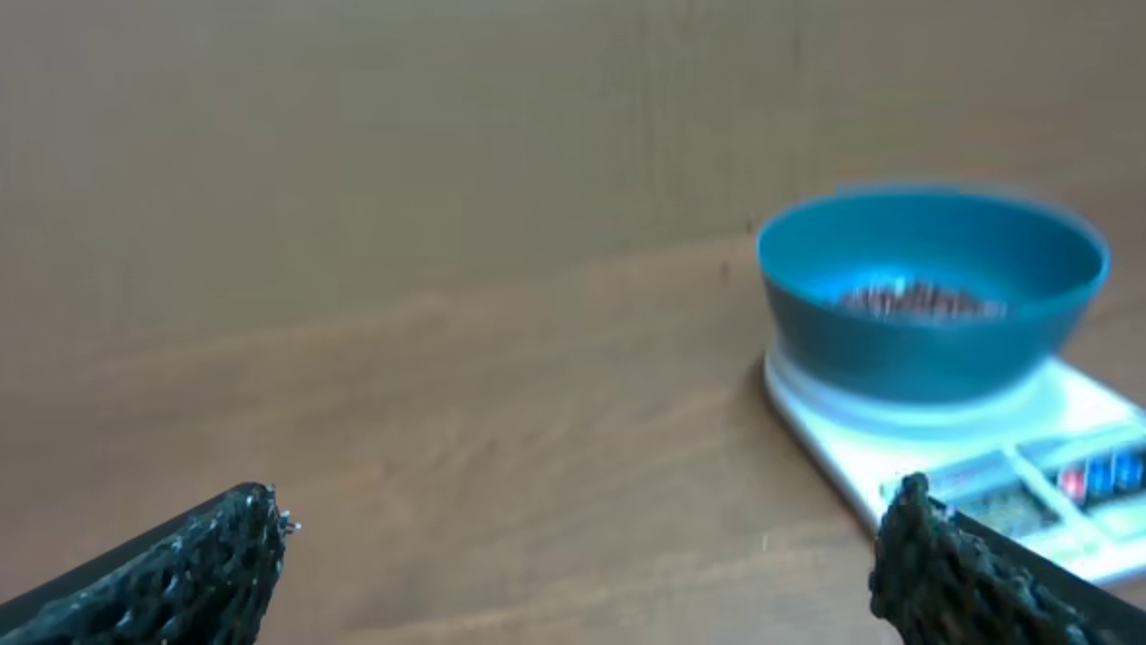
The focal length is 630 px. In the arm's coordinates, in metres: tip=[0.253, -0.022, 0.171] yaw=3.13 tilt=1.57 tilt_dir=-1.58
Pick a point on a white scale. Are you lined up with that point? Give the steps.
White scale: pixel (1045, 459)
Where the gripper would land if lowered vertically: below the picture
Gap right in the picture ≈ 0.200 m
Gap up in the picture ≈ 0.164 m
Picture right, in the arm's axes = (cos(yaw), sin(yaw)) = (cos(3.13), sin(3.13)) = (-1.000, 0.012)
Picture up, in the arm's axes = (-sin(yaw), cos(yaw)) = (-0.012, -1.000)
Move = gap right × picture right + gap up × picture up = 0.200 × (-1.000, 0.012) + 0.164 × (-0.012, -1.000) = (-0.202, -0.162) m
Target = tip + move = (0.253, -0.022) + (-0.202, -0.162) = (0.051, -0.184) m
Distance to move = √((-0.202)² + (-0.162)²) = 0.259 m
Lined up (within 0.02 m)? 0.259 ≥ 0.02, so no
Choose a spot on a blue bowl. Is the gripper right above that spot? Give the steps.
Blue bowl: pixel (1011, 249)
Where the gripper would land if lowered vertically: below the picture
Gap right in the picture ≈ 0.238 m
Gap up in the picture ≈ 0.275 m
Picture right, in the arm's axes = (cos(yaw), sin(yaw)) = (cos(3.13), sin(3.13)) = (-1.000, 0.012)
Picture up, in the arm's axes = (-sin(yaw), cos(yaw)) = (-0.012, -1.000)
Move = gap right × picture right + gap up × picture up = 0.238 × (-1.000, 0.012) + 0.275 × (-0.012, -1.000) = (-0.241, -0.272) m
Target = tip + move = (0.253, -0.022) + (-0.241, -0.272) = (0.012, -0.294) m
Distance to move = √((-0.241)² + (-0.272)²) = 0.363 m
Lined up (within 0.02 m)? 0.363 ≥ 0.02, so no
